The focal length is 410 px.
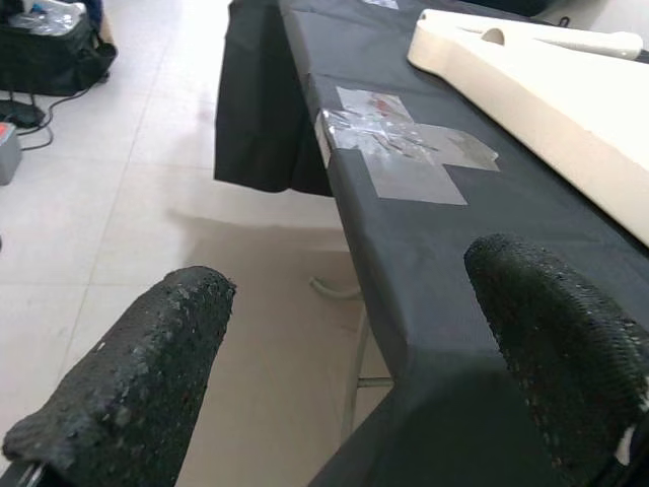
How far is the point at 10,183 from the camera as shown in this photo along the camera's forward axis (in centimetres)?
111.8

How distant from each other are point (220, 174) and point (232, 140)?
0.377 feet

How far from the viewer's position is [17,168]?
1163 mm

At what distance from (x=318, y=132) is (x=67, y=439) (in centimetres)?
28.2

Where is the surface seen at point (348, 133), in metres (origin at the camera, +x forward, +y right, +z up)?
(0.285, 0.013, 0.077)

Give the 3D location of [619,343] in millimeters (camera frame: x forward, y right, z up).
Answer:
(60, 43, -15)

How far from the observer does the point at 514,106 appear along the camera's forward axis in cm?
34.0

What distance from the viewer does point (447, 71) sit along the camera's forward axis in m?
0.396

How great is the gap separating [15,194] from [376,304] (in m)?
1.263

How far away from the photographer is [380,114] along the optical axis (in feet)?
1.050

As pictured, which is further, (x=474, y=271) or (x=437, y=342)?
(x=437, y=342)

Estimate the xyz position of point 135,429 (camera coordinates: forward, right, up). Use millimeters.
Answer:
(59, -28, -27)

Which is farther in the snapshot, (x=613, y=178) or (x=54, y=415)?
(x=613, y=178)

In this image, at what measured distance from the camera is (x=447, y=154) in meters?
0.299

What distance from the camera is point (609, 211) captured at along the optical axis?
11.46 inches

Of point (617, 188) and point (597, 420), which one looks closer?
point (597, 420)

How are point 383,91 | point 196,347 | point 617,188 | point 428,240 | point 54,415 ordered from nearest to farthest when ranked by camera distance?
1. point 54,415
2. point 196,347
3. point 428,240
4. point 617,188
5. point 383,91

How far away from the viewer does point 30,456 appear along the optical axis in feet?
0.161

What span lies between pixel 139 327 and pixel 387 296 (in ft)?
0.422

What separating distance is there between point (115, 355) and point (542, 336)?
7.3 centimetres

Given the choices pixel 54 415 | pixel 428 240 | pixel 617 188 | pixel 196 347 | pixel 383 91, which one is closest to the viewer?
pixel 54 415

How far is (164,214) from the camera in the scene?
1.151m

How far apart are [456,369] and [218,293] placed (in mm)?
108
